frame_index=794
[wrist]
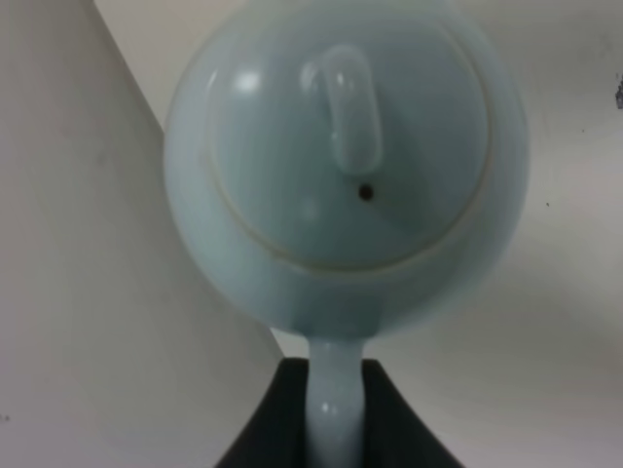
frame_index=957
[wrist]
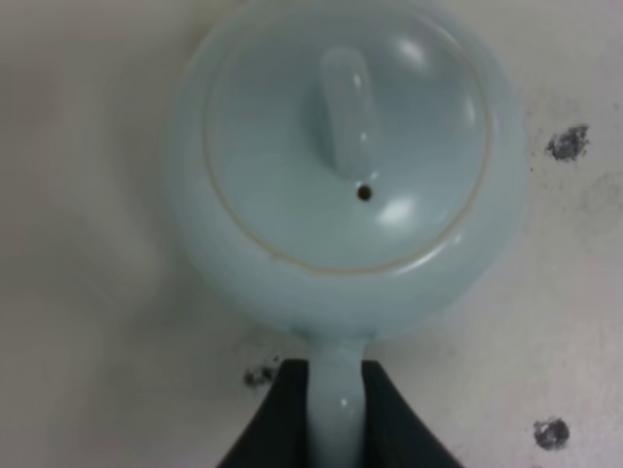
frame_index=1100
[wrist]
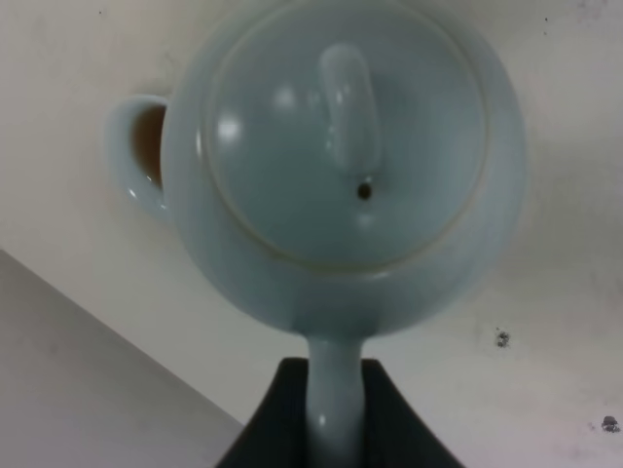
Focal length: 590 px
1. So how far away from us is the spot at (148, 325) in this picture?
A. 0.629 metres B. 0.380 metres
B
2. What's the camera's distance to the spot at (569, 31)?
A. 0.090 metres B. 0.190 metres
B
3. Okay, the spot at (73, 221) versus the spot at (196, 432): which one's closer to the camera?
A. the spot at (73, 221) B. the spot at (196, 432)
A
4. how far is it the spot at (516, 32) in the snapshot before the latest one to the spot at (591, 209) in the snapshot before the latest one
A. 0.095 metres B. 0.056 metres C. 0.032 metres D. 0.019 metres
B
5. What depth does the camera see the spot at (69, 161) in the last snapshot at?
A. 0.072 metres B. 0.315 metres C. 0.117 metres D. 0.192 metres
B
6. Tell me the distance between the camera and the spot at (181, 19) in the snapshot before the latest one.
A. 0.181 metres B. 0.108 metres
A
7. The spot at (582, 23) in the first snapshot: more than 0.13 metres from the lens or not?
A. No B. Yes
B
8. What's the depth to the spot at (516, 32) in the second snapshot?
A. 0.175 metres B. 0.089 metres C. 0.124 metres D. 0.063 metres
A
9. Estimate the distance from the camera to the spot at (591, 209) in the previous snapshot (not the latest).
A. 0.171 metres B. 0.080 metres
A
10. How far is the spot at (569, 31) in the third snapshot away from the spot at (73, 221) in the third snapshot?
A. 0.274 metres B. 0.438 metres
A
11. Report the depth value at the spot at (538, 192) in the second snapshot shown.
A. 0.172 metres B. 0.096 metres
A
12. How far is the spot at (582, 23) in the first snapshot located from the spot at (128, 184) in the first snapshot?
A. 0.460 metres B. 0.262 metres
B
